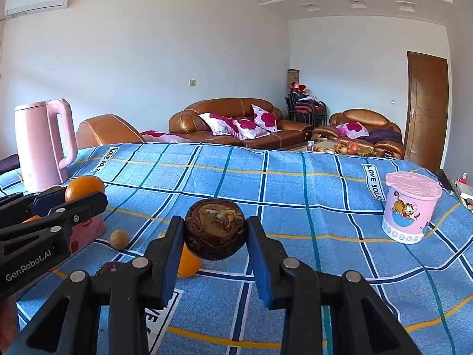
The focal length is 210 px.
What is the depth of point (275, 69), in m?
3.766
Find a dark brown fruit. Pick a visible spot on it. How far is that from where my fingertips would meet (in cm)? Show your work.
Where the fingertips would meet: pixel (215, 225), depth ≈ 12.9 cm
Dark brown fruit: pixel (215, 222), depth ≈ 11.0 cm
Ahead = object depth - fingertip depth = 11.0 - 12.9 = -1.9 cm
Right of the fingertips ≈ 0.0 cm
Down from the fingertips ≈ -0.7 cm
Distance = sqrt(ahead^2 + right^2 + down^2) = sqrt((-1.9)^2 + 0.0^2 + (-0.7)^2) = 2.0 cm
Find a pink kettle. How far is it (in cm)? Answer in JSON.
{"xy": [44, 163], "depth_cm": 39.2}
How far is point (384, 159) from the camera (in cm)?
36.7
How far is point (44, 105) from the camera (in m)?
0.367
